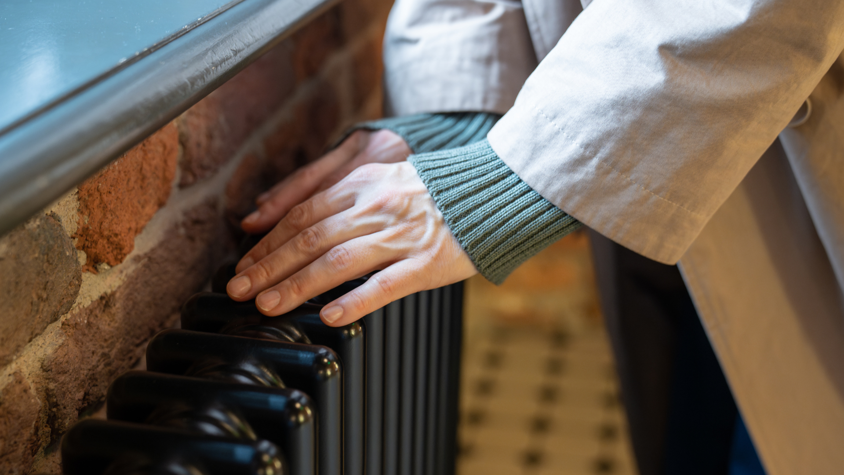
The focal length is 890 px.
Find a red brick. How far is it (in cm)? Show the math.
Location: (126, 197)
Endpoints: (85, 268), (175, 126)
Apparent span = √((175 - 85)² + (268 - 126)²) = 168 px
Physical span ≈ 11.8 cm
Depth = focal length · physical span / apparent span = 890 · 11.8 / 168 = 62.5 cm
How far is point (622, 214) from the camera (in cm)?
65.6
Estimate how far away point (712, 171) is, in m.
0.643
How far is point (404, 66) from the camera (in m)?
0.826
